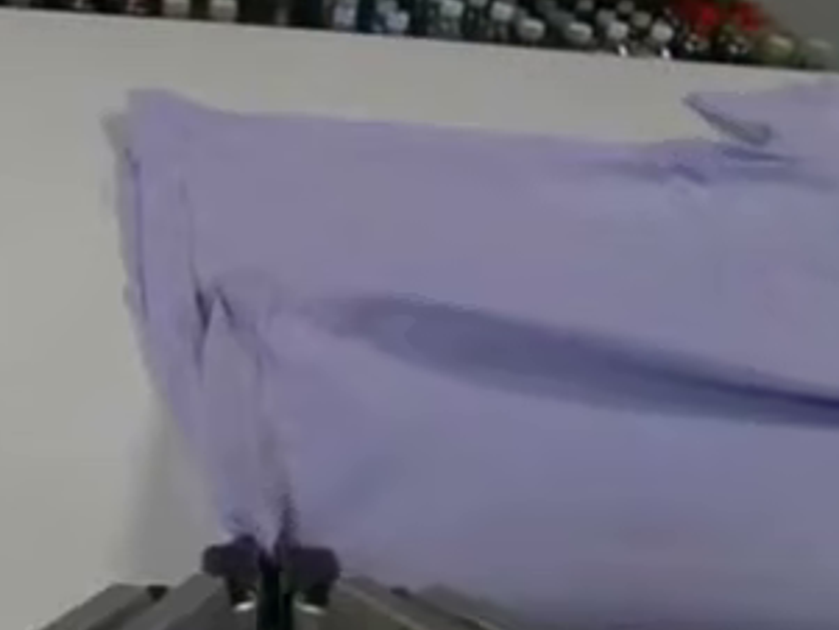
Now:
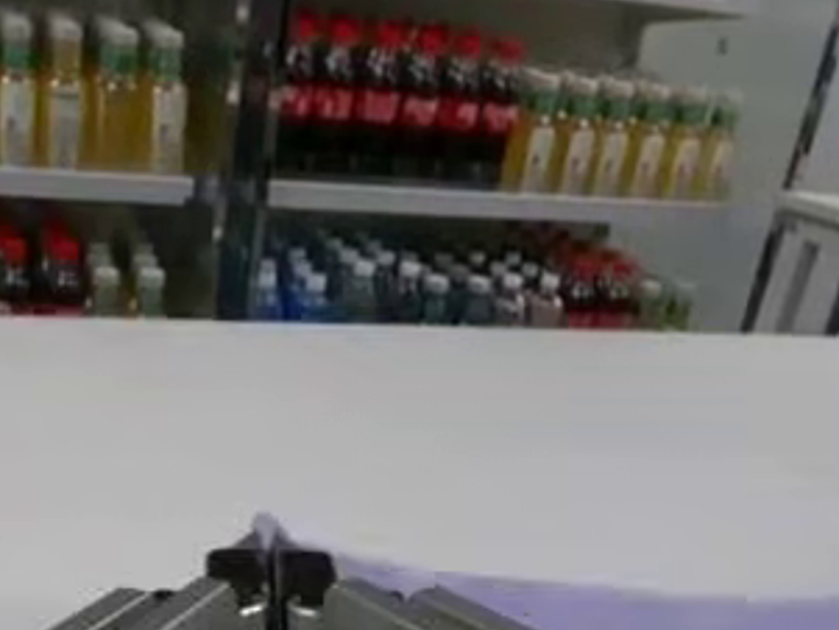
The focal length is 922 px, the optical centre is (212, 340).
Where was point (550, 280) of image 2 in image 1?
[662, 31]
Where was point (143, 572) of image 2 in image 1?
[32, 220]
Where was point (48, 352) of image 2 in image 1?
[18, 39]
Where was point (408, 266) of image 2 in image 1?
[501, 8]
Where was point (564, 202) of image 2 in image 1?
out of view
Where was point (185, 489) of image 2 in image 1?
[101, 159]
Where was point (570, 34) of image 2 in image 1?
out of view
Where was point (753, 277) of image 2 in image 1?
out of view
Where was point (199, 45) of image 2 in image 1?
out of view
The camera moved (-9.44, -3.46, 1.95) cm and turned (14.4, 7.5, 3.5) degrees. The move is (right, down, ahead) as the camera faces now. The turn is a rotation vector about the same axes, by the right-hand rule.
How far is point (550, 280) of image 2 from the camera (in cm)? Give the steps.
Match in image 1: (662, 31)
Lens distortion: small
With the camera's turn undone = (662, 31) rotated by (-14.4, -7.5, -3.5) degrees = (491, 262)
Parallax in x = 491 - 550 = -59 px
Pixels from centre = 491 - 212 = 279 px
Depth = (focal length * move right - pixels from centre * move ahead) / parallax = (922 * (-9.44) - 279 * 1.95) / (-59) = (-8703.68 - 544.05) / (-59) = -9247.73 / (-59) = 156.7 cm
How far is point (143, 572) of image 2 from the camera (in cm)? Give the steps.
Match in image 1: (32, 220)
Lens distortion: small
With the camera's turn undone = (32, 220) rotated by (-14.4, -7.5, -3.5) degrees = (-98, 469)
Parallax in x = -98 - 143 = -241 px
Pixels from centre = -98 - 212 = -310 px
Depth = (focal length * move right - pixels from centre * move ahead) / parallax = (922 * (-9.44) - (-310) * 1.95) / (-241) = (-8703.68 - (-604.5)) / (-241) = -8099.18 / (-241) = 33.6 cm
